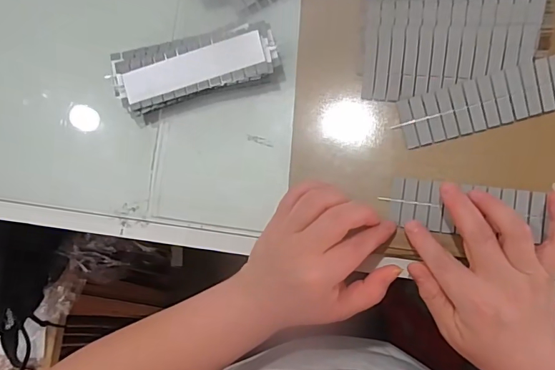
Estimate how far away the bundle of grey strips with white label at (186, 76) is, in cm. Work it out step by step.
Endpoints: (113, 89), (276, 48)
Actual span: about 14.4 cm
Span in the image = sqrt((276 - 113)^2 + (89 - 48)^2) = 168 px
Focal length: about 440 px
Depth = focal length * actual span / span in the image = 440 * 14.4 / 168 = 37.7 cm
